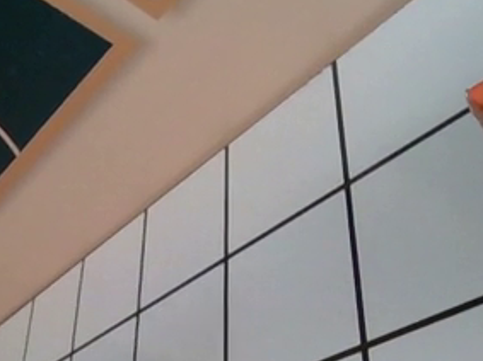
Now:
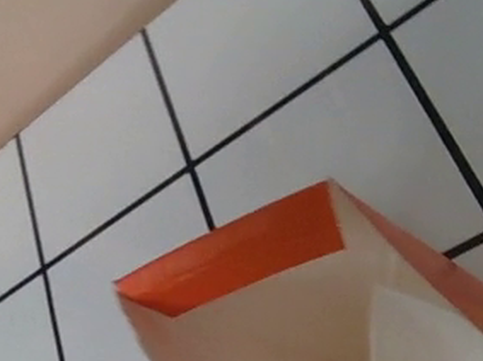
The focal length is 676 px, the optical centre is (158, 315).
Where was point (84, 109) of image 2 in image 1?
[408, 30]
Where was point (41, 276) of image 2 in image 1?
[344, 191]
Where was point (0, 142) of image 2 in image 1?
[314, 71]
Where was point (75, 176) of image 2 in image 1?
[391, 95]
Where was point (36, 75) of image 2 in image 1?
out of view
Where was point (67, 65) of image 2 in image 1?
out of view
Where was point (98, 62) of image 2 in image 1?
out of view
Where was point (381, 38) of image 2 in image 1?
out of view
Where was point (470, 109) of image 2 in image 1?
out of view
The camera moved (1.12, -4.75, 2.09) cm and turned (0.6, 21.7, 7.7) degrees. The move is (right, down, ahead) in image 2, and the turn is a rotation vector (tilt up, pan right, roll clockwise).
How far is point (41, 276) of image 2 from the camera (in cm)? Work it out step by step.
Match in image 1: (344, 191)
Lens distortion: small
Without the rotation = (344, 191) rotated by (-0.6, -21.7, -7.7) degrees = (67, 195)
Parallax in y = 195 - 276 = -81 px
Pixels from centre = 195 - 315 = -120 px
Depth = (focal length × move down - pixels from centre × move ahead) / parallax = (676 × (-4.75) - (-120) × 2.09) / (-81) = (-3211 - (-250.8)) / (-81) = -2960.2 / (-81) = 36.5 cm
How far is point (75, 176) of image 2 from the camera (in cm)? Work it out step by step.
Match in image 1: (391, 95)
Lens distortion: small
Without the rotation = (391, 95) rotated by (-0.6, -21.7, -7.7) degrees = (98, 102)
Parallax in y = 102 - 176 = -74 px
Pixels from centre = 102 - 315 = -213 px
Depth = (focal length × move down - pixels from centre × move ahead) / parallax = (676 × (-4.75) - (-213) × 2.09) / (-74) = (-3211 - (-445.17)) / (-74) = -2765.83 / (-74) = 37.4 cm
